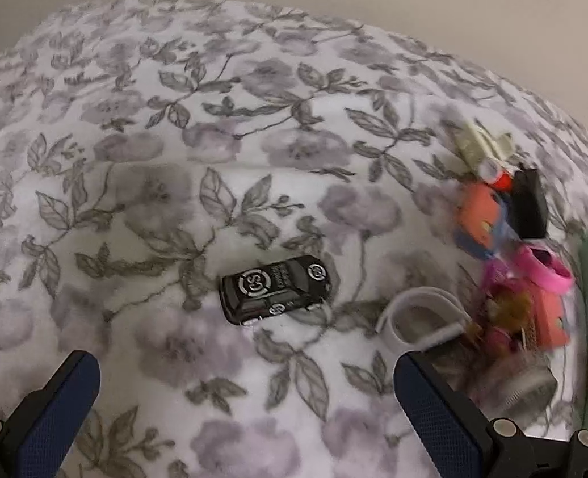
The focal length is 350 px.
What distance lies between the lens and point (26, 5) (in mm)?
492

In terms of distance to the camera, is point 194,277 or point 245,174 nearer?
point 194,277

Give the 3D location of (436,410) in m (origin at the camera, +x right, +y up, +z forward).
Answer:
(0.040, -0.045, 0.081)

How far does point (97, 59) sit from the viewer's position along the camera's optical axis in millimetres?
359

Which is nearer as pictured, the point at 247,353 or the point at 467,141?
the point at 247,353

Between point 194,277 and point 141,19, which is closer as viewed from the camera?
point 194,277

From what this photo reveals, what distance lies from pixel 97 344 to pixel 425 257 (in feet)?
0.813

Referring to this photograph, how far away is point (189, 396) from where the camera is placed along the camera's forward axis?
194 mm

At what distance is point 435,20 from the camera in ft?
1.312

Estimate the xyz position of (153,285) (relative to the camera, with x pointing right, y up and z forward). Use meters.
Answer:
(-0.097, -0.032, 0.226)

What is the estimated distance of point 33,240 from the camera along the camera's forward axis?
232mm

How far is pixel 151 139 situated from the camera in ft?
0.955

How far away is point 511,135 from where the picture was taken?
1.112ft

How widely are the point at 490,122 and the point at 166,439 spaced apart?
0.428m

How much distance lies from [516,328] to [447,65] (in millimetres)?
355

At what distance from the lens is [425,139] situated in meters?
0.319

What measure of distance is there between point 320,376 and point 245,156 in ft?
0.607

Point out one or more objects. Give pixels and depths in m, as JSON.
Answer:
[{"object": "floral cloth", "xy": [145, 137], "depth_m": 0.292}, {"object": "black car", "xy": [274, 290], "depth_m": 0.206}]
